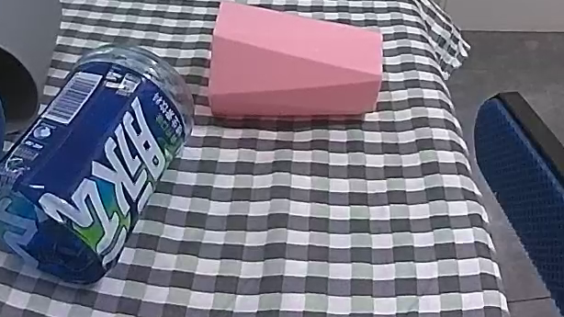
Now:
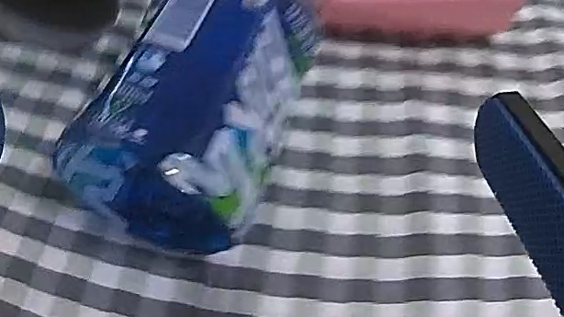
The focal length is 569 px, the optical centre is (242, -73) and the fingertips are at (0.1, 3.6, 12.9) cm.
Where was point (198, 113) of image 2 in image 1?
[74, 169]
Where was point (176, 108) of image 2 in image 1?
[57, 165]
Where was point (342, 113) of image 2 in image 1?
[218, 182]
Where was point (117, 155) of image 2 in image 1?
[30, 210]
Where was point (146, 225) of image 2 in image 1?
[48, 262]
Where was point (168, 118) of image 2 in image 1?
[50, 172]
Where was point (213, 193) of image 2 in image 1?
[77, 225]
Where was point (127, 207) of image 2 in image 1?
[36, 249]
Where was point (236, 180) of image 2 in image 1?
[98, 218]
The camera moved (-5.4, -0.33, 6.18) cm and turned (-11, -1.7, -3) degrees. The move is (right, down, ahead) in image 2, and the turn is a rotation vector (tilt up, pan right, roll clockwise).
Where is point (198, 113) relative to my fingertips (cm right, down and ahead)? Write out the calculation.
Match in image 1: (74, 169)
Lens distortion: too large to triangulate
Depth ≈ 16.3 cm
Right of the camera ≈ -1.3 cm
Down from the camera ≈ 5.5 cm
From the fingertips = (right, down, depth) − fingertips = (-1.3, 5.5, 16.3) − (0.1, 3.6, 12.9) = (-1.4, 1.9, 3.4) cm
Between the fingers? no
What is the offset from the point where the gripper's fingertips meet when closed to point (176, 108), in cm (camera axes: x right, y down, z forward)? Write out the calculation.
Match in image 1: (57, 165)
Lens distortion: too large to triangulate
Depth ≈ 16.2 cm
Right of the camera ≈ -2.0 cm
Down from the camera ≈ 5.4 cm
From the fingertips = (right, down, depth) − fingertips = (-2.0, 5.4, 16.2) − (0.1, 3.6, 12.9) = (-2.1, 1.8, 3.3) cm
Between the fingers? no
